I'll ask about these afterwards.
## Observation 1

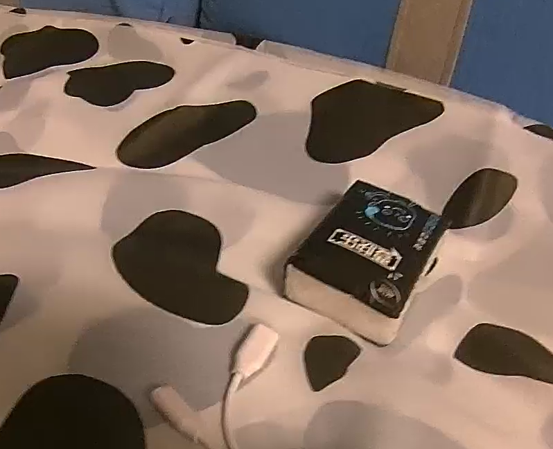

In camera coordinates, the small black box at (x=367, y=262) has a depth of 21 centimetres.
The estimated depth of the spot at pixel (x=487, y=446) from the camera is 16 centimetres.
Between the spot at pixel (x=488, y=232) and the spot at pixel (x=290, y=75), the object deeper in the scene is the spot at pixel (x=290, y=75).
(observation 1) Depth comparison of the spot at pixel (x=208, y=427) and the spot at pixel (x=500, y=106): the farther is the spot at pixel (x=500, y=106).
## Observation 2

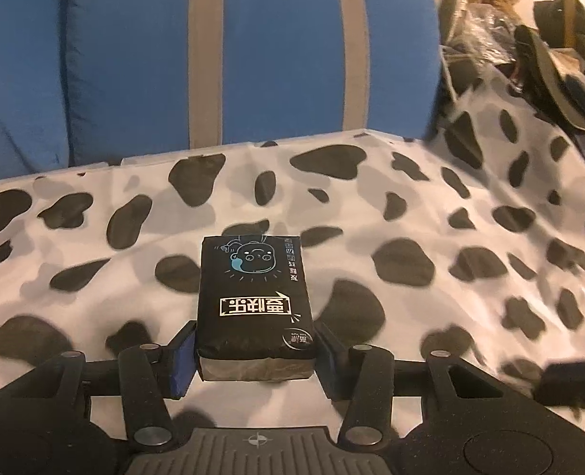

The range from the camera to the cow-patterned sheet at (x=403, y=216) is 41 centimetres.
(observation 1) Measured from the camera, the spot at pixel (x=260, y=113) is 32 centimetres away.
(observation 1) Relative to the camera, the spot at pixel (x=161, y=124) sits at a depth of 31 centimetres.
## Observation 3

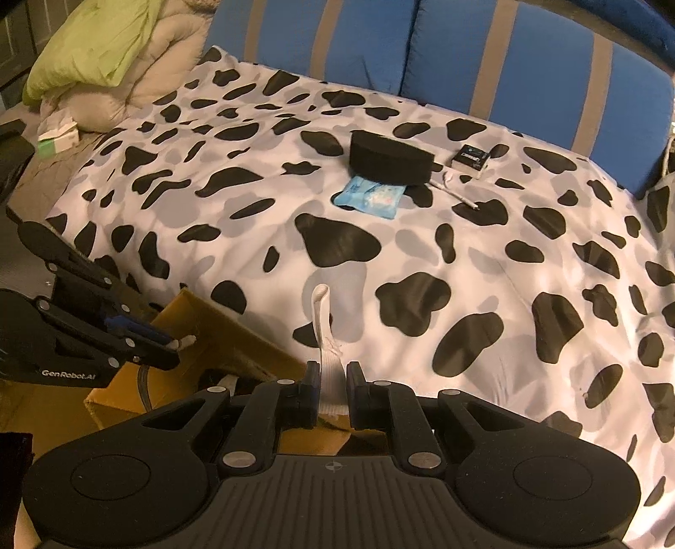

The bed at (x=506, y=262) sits 32 centimetres from the camera.
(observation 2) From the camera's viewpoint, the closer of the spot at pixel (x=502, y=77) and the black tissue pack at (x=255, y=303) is the black tissue pack at (x=255, y=303).
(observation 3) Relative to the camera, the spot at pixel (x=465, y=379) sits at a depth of 25 centimetres.
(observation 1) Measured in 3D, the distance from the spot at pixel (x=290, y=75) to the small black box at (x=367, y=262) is 18 centimetres.
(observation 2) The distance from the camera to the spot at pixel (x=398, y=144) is 54 centimetres.
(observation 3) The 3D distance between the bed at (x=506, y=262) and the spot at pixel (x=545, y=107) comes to 39 centimetres.
